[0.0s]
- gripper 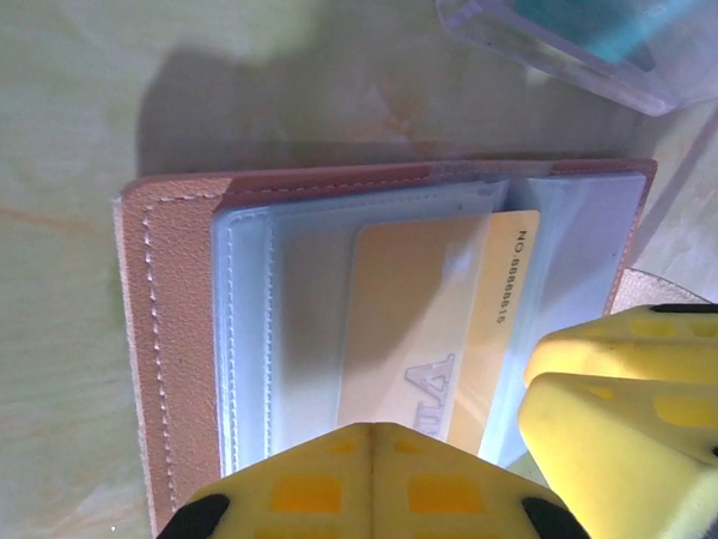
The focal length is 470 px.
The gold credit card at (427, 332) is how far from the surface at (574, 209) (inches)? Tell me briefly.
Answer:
Around 2.1 inches.
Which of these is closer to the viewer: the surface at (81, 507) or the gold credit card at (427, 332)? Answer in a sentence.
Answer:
The nearer one is the surface at (81, 507).
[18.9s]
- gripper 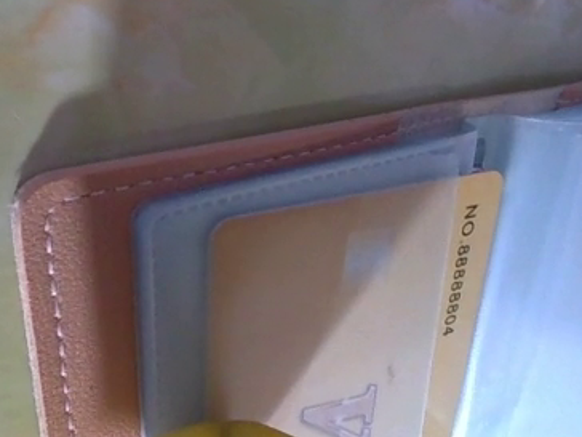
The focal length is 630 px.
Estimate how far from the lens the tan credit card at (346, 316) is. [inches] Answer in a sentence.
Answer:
That's 3.9 inches.
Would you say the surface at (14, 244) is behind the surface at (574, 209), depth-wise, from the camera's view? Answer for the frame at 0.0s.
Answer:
No
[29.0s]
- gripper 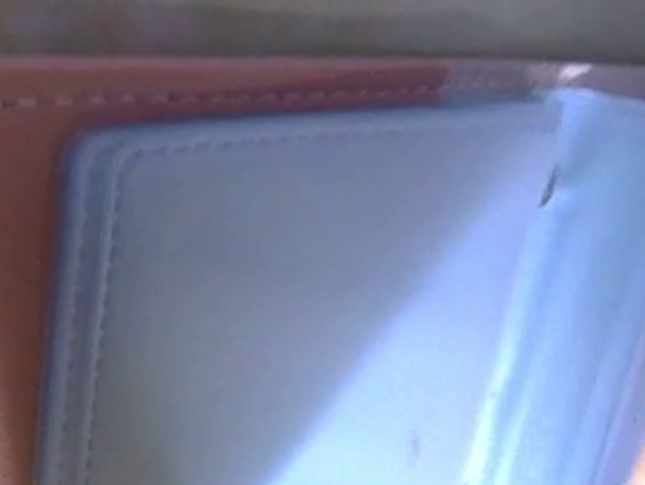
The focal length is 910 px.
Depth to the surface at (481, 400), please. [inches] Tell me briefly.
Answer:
Looks like 5.1 inches.
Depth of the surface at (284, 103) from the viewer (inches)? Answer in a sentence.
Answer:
It's 3.3 inches away.
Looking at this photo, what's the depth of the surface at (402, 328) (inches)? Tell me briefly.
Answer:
Close to 4.3 inches.
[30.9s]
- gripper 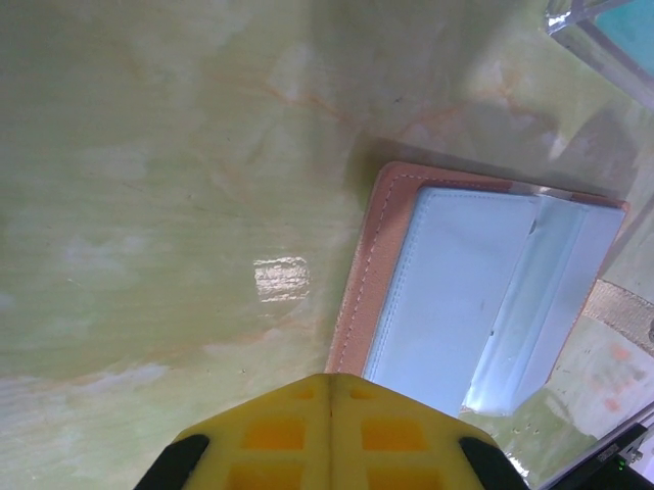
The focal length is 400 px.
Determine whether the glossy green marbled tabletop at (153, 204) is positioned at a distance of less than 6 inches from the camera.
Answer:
Yes
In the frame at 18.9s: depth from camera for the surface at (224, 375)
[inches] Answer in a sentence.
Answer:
It's 3.5 inches away.
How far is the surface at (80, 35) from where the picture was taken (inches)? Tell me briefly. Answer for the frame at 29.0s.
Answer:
2.9 inches.
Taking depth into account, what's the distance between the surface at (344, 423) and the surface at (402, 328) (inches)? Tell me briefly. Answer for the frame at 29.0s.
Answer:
Best guess: 0.5 inches.
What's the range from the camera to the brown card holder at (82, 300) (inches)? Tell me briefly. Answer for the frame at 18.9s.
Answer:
3.0 inches.
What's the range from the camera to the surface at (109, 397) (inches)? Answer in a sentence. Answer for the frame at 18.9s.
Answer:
It's about 3.2 inches away.
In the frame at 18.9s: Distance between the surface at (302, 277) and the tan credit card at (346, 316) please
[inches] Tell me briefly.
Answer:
Looks like 0.5 inches.
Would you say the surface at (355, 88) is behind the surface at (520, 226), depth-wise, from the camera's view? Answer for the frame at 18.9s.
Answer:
No
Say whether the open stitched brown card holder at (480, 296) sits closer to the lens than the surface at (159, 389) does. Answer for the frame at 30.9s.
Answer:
No
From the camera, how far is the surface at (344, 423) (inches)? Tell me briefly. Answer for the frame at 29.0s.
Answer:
Depth: 4.2 inches.
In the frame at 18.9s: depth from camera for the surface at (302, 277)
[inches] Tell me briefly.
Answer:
3.6 inches, roughly.
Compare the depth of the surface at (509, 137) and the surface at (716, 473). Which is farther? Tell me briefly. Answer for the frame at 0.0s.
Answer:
The surface at (509, 137).
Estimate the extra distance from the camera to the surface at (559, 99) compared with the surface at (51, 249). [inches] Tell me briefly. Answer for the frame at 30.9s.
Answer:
About 2.6 inches.
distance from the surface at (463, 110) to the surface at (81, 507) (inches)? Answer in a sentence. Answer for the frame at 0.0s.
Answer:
My estimate is 4.2 inches.
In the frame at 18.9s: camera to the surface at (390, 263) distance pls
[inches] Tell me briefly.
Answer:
4.0 inches or so.
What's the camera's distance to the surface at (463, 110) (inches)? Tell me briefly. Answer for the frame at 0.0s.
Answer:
4.0 inches or so.
